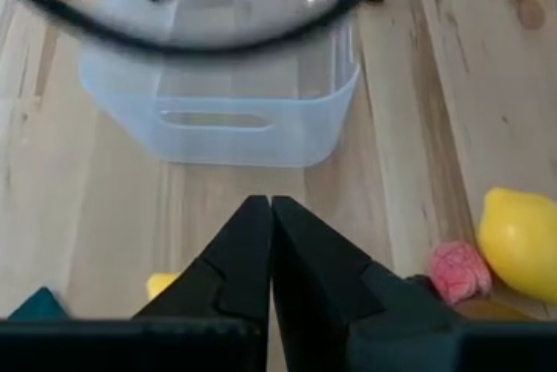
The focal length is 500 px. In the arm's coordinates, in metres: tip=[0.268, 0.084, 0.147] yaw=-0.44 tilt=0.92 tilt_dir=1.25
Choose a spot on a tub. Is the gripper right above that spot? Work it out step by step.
Tub: pixel (229, 85)
Going straight down, the gripper lands at: (308, 345)
Gap right in the picture ≈ -0.038 m
Gap up in the picture ≈ 0.161 m
Picture right, in the arm's axes = (cos(yaw), sin(yaw)) = (cos(-0.44), sin(-0.44)) = (0.905, -0.426)
Picture up, in the arm's axes = (-sin(yaw), cos(yaw)) = (0.426, 0.905)
Move = gap right × picture right + gap up × picture up = -0.038 × (0.905, -0.426) + 0.161 × (0.426, 0.905) = (0.034, 0.162) m
Target = tip + move = (0.268, 0.084) + (0.034, 0.162) = (0.302, 0.246) m
Length of the move = √(0.034² + 0.162²) = 0.166 m
Lined up (within 0.02 m)? 0.166 ≥ 0.02, so no
